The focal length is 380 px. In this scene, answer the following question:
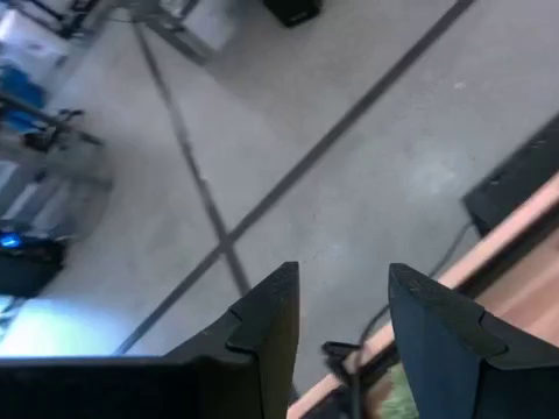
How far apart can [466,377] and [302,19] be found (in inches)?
90.52

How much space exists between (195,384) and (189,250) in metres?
2.138

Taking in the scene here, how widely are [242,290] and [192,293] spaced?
0.355 meters

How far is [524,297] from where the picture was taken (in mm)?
367

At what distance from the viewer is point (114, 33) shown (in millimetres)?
3954

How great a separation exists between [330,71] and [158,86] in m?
1.621

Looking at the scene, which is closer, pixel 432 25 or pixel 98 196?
pixel 432 25

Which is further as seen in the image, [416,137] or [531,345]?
[416,137]

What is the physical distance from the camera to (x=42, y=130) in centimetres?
310.4

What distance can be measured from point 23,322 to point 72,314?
0.775m

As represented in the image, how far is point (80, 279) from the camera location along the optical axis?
279.1cm

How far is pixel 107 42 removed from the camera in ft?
13.084

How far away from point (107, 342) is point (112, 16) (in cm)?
346.1

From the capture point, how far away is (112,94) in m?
3.468

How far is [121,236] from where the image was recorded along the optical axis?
261.9 cm

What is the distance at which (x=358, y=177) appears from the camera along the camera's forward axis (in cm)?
155.9

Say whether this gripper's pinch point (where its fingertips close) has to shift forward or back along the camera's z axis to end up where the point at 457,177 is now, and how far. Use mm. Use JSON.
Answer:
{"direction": "forward", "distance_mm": 1179}

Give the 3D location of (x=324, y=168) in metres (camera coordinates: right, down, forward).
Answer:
(0.205, -0.186, 1.693)

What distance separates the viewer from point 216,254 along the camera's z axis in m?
1.965

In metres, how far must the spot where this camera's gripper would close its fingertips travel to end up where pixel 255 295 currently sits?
0.035

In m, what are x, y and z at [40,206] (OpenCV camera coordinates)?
(-1.948, -0.023, 3.235)

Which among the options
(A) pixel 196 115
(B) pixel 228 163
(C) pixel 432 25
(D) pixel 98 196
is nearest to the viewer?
(C) pixel 432 25

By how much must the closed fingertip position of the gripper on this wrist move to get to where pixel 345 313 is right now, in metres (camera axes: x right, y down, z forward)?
(0.229, 0.370, 1.286)

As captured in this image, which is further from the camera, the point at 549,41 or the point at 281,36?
the point at 281,36

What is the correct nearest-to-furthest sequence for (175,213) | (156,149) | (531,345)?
(531,345), (175,213), (156,149)

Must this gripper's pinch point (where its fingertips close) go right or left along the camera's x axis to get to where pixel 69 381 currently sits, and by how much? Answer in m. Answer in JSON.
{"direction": "left", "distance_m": 0.039}

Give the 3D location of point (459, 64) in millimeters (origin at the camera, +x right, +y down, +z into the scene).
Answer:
(705, -569, 1422)
